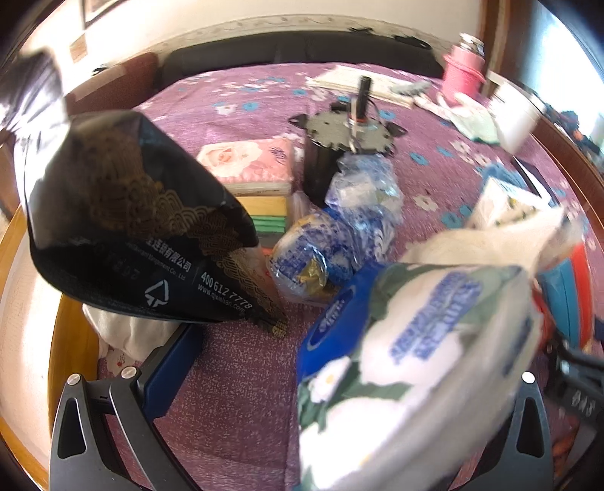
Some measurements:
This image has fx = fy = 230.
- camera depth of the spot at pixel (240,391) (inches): 4
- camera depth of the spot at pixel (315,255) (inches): 3
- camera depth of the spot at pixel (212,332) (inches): 4
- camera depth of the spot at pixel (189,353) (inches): 4
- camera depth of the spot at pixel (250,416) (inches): 3
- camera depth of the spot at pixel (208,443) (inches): 3
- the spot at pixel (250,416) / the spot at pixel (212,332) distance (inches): 2
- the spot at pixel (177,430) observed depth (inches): 3
